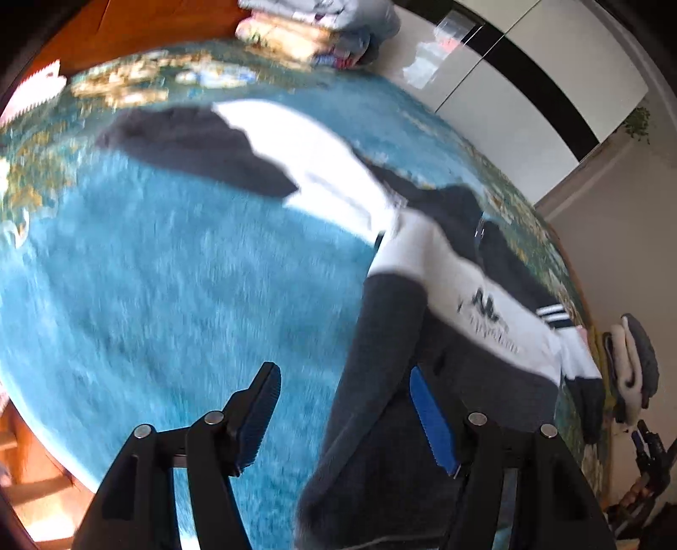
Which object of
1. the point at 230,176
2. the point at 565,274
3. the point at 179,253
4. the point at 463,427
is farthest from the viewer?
the point at 565,274

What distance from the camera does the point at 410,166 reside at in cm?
45.7

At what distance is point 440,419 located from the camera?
7.5 centimetres

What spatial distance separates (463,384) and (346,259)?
156mm

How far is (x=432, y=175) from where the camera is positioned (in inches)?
19.43

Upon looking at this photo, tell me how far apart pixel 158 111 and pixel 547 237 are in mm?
1457

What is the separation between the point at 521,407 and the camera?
22.7cm

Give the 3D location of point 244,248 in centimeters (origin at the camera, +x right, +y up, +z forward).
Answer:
(-7.5, 3.9, 19.0)

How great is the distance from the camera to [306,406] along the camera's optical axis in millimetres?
155

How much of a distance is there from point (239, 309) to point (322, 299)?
6.5cm

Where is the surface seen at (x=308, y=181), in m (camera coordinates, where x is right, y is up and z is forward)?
(-0.032, 0.112, 0.232)

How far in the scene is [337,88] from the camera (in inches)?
22.65

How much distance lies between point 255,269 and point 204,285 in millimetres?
42

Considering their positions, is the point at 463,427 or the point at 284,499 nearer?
the point at 463,427

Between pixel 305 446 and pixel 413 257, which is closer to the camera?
pixel 305 446

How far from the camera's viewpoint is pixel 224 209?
0.649 ft

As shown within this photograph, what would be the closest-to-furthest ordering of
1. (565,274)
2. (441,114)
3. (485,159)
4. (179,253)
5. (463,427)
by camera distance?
(463,427), (179,253), (565,274), (485,159), (441,114)

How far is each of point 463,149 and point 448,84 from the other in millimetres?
817

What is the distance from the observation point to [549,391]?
10.39 inches

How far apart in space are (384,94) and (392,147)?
600mm

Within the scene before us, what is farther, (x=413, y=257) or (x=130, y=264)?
(x=413, y=257)

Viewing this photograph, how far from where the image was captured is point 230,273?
0.572 ft

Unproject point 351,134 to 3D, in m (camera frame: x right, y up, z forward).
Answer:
(0.018, 0.305, 0.417)

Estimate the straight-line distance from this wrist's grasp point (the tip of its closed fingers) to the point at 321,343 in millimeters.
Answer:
53

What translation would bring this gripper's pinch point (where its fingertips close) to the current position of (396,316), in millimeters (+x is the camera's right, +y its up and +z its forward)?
(38, 22, 50)

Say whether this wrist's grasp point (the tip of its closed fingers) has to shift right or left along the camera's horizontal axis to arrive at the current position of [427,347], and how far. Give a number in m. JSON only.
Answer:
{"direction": "right", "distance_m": 0.073}

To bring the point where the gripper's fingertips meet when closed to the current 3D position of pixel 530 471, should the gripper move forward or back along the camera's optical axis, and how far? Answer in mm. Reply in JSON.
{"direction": "back", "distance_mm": 82}
